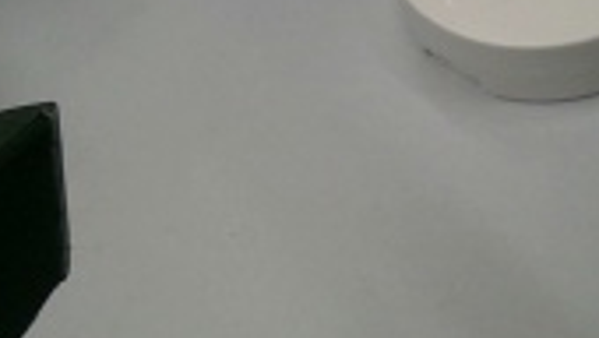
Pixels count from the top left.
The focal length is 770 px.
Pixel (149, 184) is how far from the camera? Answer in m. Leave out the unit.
0.269
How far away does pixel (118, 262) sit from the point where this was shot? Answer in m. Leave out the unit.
0.259
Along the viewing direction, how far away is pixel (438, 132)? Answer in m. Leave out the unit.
0.241
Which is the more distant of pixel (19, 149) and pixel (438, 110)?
pixel (438, 110)
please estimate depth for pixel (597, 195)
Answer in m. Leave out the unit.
0.215
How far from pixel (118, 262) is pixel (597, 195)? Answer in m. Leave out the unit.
0.152
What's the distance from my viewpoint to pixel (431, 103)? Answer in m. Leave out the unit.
0.246
